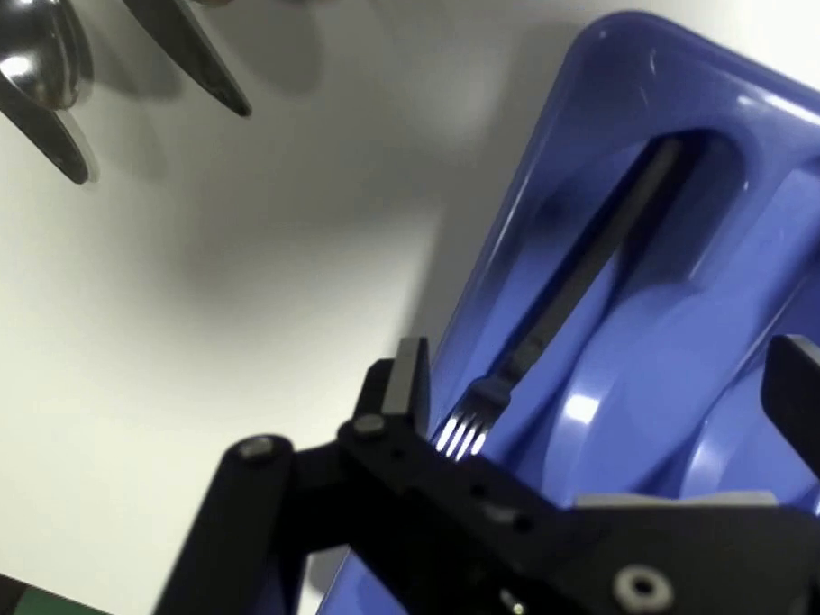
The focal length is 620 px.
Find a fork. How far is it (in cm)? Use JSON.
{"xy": [570, 288], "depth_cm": 26.4}
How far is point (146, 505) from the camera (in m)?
0.368
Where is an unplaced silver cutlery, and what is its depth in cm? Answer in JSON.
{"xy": [185, 40], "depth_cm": 24.1}
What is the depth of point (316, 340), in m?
0.302
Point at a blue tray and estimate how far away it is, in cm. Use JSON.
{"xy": [628, 75], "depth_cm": 19.1}
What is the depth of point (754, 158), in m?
0.200
